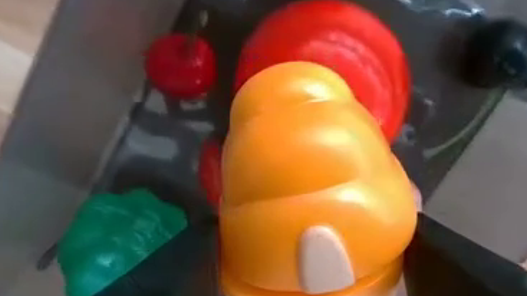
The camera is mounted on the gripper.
Q: Could you estimate how far the red ball is from the gripper's fingertips in each direction? Please give signed x, y, z in metres, where the axes are x right, y down, z forward.
A: (0.008, -0.050, 0.017)
Q: State the position of the dark berry relative to the fingertips of the gripper as x, y, z values in metres, with the camera axes being x right, y down, z forward.
A: (0.065, -0.053, 0.043)
